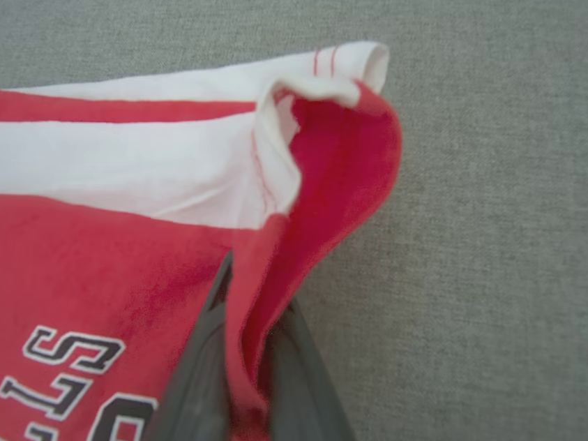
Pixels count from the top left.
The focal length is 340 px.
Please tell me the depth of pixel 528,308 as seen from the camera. ~101 mm
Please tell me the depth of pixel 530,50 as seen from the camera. ~127 mm
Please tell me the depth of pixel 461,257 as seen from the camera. ~106 mm
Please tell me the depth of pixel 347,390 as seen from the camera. ~97 mm
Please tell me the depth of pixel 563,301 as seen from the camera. ~101 mm
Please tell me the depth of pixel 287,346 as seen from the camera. ~70 mm
